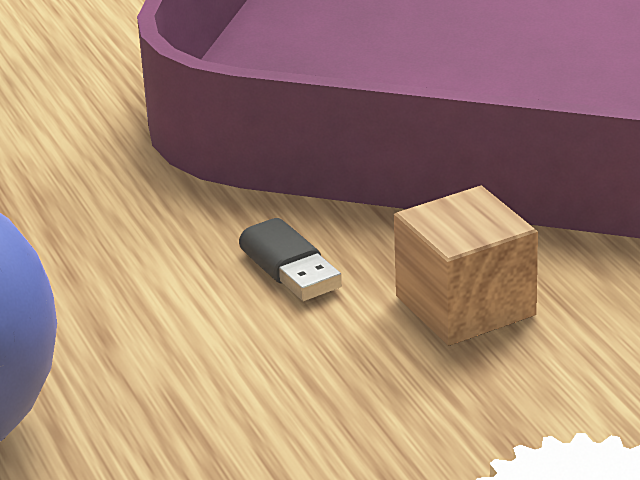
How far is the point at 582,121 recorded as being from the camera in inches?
20.61

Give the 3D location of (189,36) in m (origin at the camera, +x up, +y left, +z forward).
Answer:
(0.063, 0.041, 0.619)

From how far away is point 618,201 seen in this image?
533mm

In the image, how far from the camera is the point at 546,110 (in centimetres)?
52.5

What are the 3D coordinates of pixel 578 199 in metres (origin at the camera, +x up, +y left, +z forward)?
(0.011, -0.070, 0.536)

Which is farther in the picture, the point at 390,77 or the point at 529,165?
the point at 390,77

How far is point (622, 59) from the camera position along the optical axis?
61.9 cm

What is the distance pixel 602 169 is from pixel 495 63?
0.328 feet

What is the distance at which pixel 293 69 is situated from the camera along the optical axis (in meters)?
0.62

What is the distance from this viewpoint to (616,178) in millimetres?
529

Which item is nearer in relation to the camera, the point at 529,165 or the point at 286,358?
the point at 286,358

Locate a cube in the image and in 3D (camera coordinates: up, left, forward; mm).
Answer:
(466, 264), at (-6, -36, 488)

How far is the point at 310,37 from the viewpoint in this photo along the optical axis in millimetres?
641

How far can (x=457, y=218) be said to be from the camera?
0.50 meters

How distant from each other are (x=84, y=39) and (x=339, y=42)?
3.35 inches

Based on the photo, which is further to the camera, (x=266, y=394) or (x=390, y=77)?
(x=390, y=77)

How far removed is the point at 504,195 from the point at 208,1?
0.14 m

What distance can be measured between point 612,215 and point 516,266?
0.05 m
